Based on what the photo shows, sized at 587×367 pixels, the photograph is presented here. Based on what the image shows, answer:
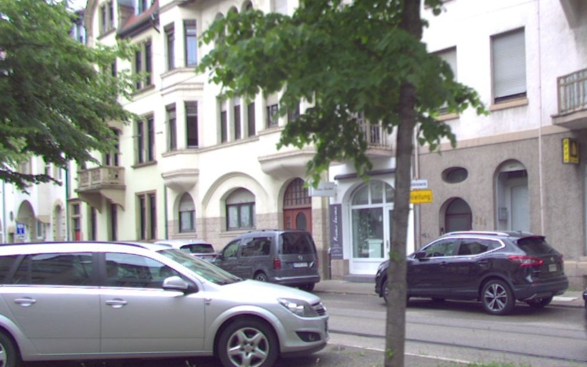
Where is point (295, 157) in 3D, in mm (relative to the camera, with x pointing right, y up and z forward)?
(112, 894, 21686)

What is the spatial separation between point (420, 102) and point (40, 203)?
1615 inches

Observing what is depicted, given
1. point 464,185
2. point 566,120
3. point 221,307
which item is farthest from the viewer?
point 464,185

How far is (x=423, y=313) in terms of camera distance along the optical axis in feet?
37.9

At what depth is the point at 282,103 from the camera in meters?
3.86

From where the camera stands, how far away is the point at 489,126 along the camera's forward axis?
644 inches

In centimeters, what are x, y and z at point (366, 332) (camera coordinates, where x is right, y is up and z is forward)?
(116, -231, 948)

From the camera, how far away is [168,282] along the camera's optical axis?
6.42 m

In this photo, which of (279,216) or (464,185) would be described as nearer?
(464,185)

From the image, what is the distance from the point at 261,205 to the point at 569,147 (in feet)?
43.4

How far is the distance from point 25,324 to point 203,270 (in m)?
1.80

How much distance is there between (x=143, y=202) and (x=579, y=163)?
24.0 m

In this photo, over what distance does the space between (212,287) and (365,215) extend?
15.5m

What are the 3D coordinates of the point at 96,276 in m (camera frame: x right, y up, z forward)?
(-2.05, -0.97, 6.72)

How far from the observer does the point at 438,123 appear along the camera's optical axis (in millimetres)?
4595

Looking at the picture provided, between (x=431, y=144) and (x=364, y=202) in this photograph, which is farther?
(x=364, y=202)

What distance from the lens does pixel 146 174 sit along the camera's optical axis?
31.9m

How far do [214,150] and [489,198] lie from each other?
1378 centimetres

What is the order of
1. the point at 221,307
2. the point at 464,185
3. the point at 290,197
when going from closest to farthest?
the point at 221,307, the point at 464,185, the point at 290,197

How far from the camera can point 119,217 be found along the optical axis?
34218 millimetres

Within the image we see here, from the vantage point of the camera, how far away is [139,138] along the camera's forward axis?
33.2m

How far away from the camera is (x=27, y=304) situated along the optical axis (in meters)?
6.66

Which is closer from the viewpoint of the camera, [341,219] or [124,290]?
[124,290]
